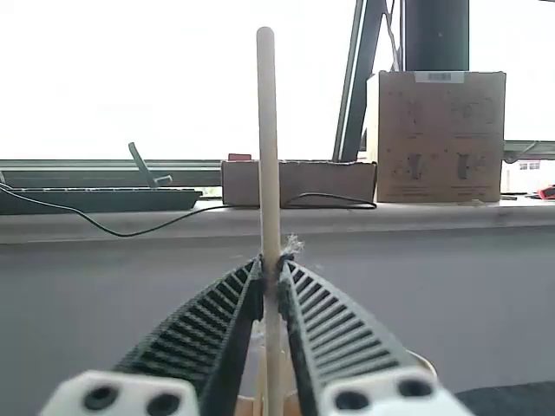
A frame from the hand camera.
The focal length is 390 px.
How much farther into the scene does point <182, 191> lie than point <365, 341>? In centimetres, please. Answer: 34.0 centimeters.
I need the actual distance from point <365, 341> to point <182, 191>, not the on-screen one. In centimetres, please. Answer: 36.6 centimeters.
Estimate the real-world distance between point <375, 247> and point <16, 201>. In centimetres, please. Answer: 39.8 centimeters.
